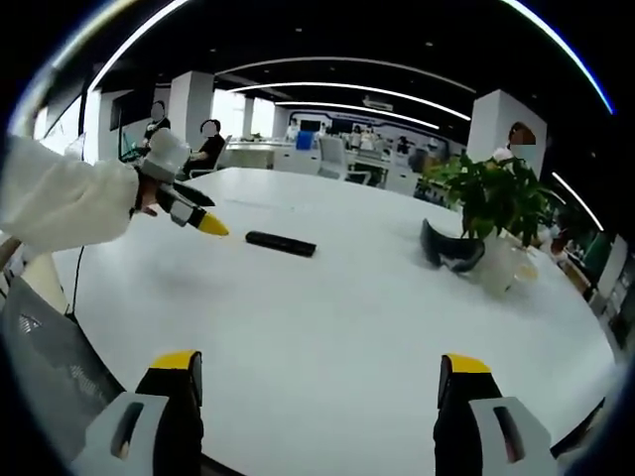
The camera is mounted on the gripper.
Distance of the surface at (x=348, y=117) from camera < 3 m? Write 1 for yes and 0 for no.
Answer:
0
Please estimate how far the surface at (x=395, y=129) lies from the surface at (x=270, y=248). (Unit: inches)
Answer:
roughly 210.3 in
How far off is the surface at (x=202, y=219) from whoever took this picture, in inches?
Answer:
roughly 11.3 in
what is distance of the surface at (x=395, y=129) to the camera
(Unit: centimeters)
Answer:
roughly 427.5 cm
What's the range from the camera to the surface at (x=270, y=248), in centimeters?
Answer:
roughly 41.8 cm
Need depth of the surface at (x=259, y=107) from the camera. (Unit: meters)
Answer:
roughly 4.273 m
